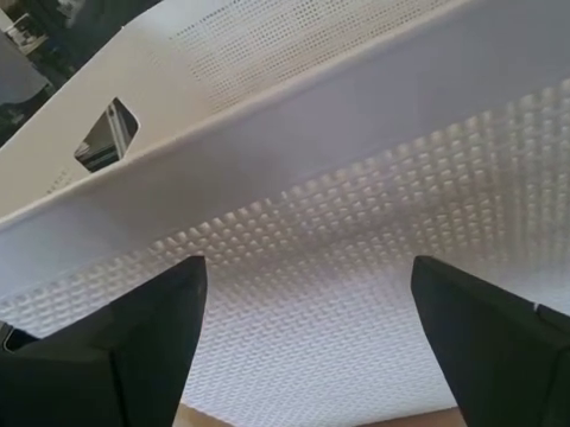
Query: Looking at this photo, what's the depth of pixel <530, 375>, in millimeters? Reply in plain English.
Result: Pixel <530, 375> lies at roughly 67 mm from the camera.
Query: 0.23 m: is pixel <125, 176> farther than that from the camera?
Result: Nope
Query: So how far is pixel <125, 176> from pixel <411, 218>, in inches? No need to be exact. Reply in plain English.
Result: Measured in 3D, the distance from pixel <125, 176> to pixel <411, 218> is 3 in.
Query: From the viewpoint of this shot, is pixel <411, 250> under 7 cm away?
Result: Nope
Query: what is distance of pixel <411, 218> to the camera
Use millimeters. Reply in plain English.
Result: From the viewpoint of this photo, pixel <411, 218> is 112 mm away.
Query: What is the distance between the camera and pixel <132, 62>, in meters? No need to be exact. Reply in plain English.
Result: The range from the camera to pixel <132, 62> is 0.32 m.
